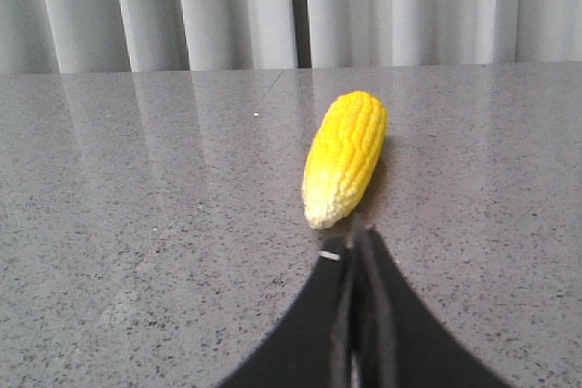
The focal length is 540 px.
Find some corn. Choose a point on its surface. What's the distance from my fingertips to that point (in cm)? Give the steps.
Where the fingertips would meet: pixel (359, 275), depth ≈ 11.7 cm
Corn: pixel (346, 156), depth ≈ 34.8 cm
Forward = object depth − fingertip depth = 34.8 − 11.7 = 23.1 cm
Right of the fingertips ≈ -0.2 cm
Down from the fingertips ≈ -1.3 cm
Straight-line distance = √(forward² + right² + down²) = √(23.1² + (-0.2)² + (-1.3)²) = 23.1 cm
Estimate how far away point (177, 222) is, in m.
0.354
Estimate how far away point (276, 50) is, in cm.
76.8
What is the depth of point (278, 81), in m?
0.695
